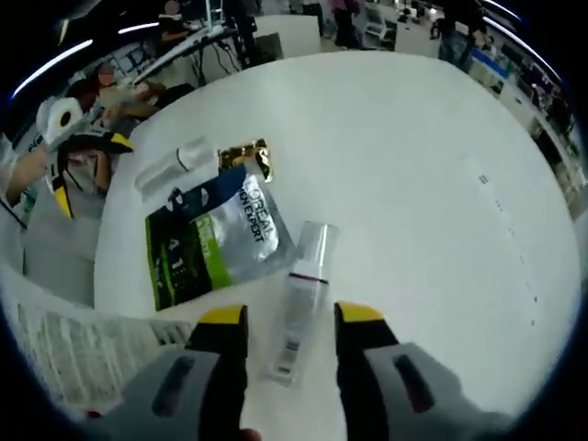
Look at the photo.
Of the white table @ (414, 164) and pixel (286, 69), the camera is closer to the white table @ (414, 164).
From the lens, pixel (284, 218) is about 17.2 centimetres away.
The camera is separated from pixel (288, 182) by 18.8 centimetres.
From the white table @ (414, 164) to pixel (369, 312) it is 17.1 centimetres.
